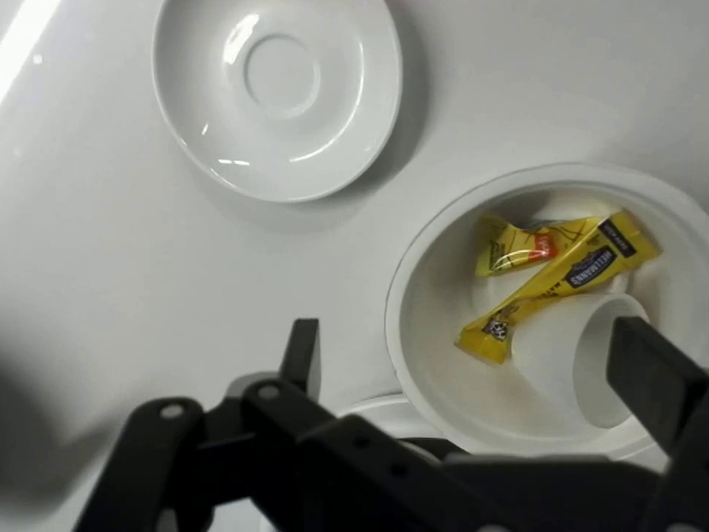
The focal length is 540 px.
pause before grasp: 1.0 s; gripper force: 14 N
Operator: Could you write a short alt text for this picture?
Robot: A robot gripper hovers over a white table with a saucer and a bowl holding a white cup and yellow packets.
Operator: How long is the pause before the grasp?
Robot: 1.0 s
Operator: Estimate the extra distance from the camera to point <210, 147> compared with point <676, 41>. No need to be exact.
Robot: 43mm
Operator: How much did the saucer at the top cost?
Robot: The photo can't tell me what it cost.
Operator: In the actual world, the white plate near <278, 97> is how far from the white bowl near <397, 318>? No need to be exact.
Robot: 124mm
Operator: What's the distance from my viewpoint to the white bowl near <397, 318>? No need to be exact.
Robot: 253mm
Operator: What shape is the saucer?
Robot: Round
